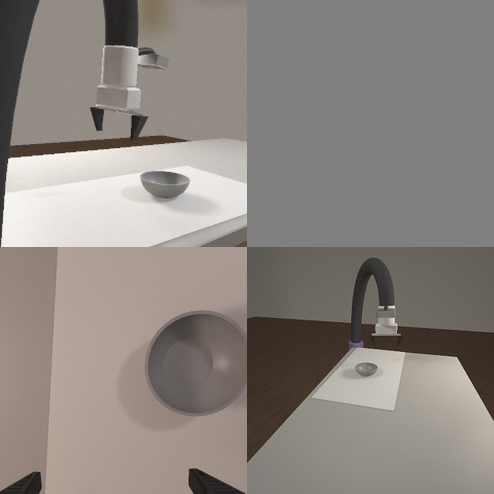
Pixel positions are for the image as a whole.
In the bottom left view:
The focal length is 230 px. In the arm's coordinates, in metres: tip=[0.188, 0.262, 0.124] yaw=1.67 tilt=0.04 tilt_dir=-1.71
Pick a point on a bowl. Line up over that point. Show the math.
Bowl: at (199, 362)
Spot straight below the gripper: (116, 423)
Error right in the image ≈ 0.086 m
Error up in the image ≈ 0.064 m
Image right, in the arm's axes = (cos(yaw), sin(yaw)) = (cos(1.67), sin(1.67)) = (-0.099, 0.995)
Image up, in the arm's axes = (-sin(yaw), cos(yaw)) = (-0.995, -0.099)
Move = error right × image right + error up × image up = 0.086 × (-0.099, 0.995) + 0.064 × (-0.995, -0.099) = (-0.072, 0.079) m
Goal = tip + move = (0.188, 0.262) + (-0.072, 0.079) = (0.116, 0.341) m
Length of the move = √((-0.072)² + 0.079²) = 0.107 m
Lined up already (within 0.02 m)? 0.107 ≥ 0.02, so no
